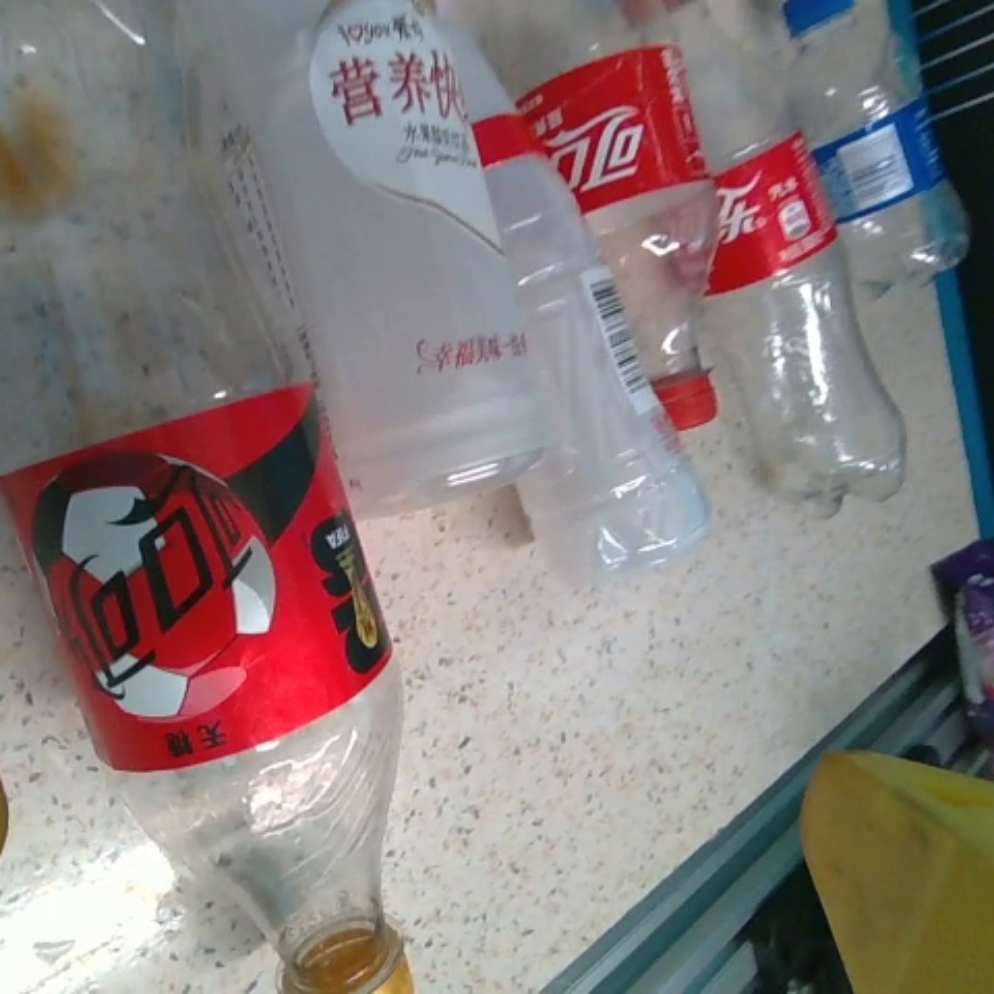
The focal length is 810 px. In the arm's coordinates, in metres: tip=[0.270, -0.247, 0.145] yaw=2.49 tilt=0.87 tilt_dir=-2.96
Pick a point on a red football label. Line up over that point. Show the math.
Red football label: pixel (193, 549)
Going straight down, the gripper lands at: (158, 716)
Offset right in the image ≈ 0.001 m
Offset up in the image ≈ 0.031 m
Image right, in the arm's axes = (cos(yaw), sin(yaw)) = (cos(2.49), sin(2.49)) = (-0.795, 0.606)
Image up, in the arm's axes = (-sin(yaw), cos(yaw)) = (-0.606, -0.795)
Move = offset right · image right + offset up · image up = 0.001 · (-0.795, 0.606) + 0.031 · (-0.606, -0.795) = (-0.020, -0.024) m
New position = tip + move = (0.270, -0.247) + (-0.020, -0.024) = (0.250, -0.271) m
Length of the move = √((-0.020)² + (-0.024)²) = 0.031 m
Already lined up (within 0.02 m)? 0.031 ≥ 0.02, so no
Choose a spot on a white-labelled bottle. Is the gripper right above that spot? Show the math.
White-labelled bottle: pixel (856, 83)
Going straight down, the gripper lands at: (158, 716)
Offset right in the image ≈ 0.344 m
Offset up in the image ≈ 0.276 m
Image right, in the arm's axes = (cos(yaw), sin(yaw)) = (cos(2.49), sin(2.49)) = (-0.795, 0.606)
Image up, in the arm's axes = (-sin(yaw), cos(yaw)) = (-0.606, -0.795)
Move = offset right · image right + offset up · image up = 0.344 · (-0.795, 0.606) + 0.276 · (-0.606, -0.795) = (-0.441, -0.011) m
New position = tip + move = (0.270, -0.247) + (-0.441, -0.011) = (-0.171, -0.258) m
Length of the move = √((-0.441)² + (-0.011)²) = 0.441 m
Lined up (within 0.02 m)? 0.441 ≥ 0.02, so no
